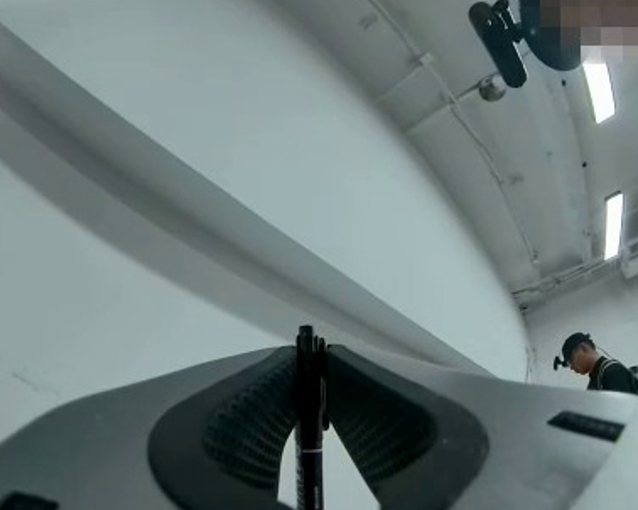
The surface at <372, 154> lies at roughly 1.135 m from the camera.
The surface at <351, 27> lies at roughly 1.317 m from the camera.
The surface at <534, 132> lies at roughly 1.838 m from the camera.
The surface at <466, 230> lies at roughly 2.241 m from the camera.
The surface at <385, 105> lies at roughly 1.730 m from the camera.
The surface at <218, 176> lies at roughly 0.462 m from the camera.
